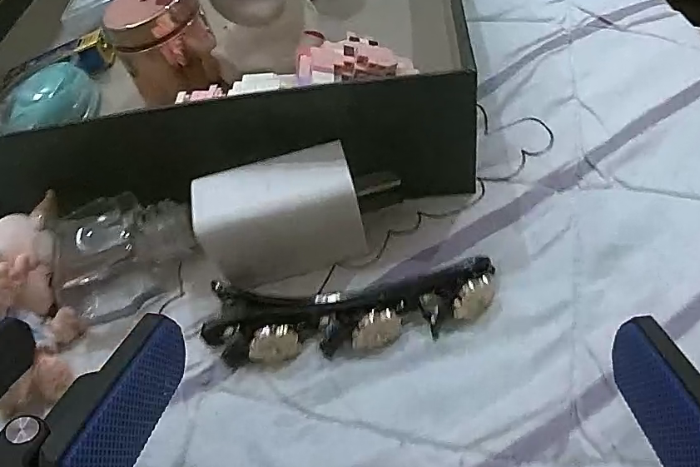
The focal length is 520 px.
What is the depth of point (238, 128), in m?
0.15
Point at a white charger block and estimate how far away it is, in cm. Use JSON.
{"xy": [272, 220], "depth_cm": 14.3}
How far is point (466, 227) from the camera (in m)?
0.17
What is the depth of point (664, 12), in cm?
23.7
